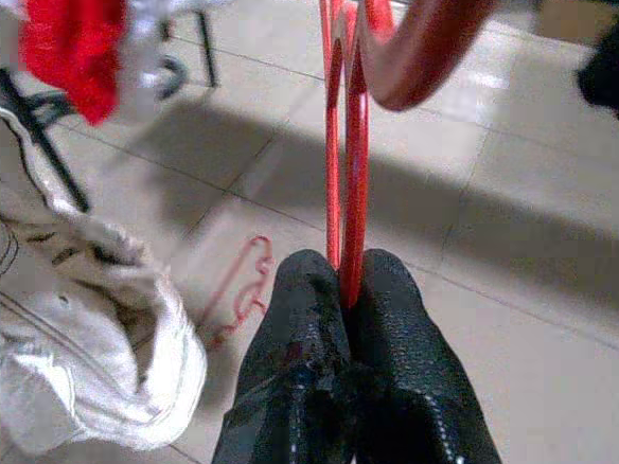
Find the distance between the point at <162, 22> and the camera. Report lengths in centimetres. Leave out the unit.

38

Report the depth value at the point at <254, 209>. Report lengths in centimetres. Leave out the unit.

101

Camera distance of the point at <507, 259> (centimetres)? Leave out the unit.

93

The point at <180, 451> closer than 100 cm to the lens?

yes

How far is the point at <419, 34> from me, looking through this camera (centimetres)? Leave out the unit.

5

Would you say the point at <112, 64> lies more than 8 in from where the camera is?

yes

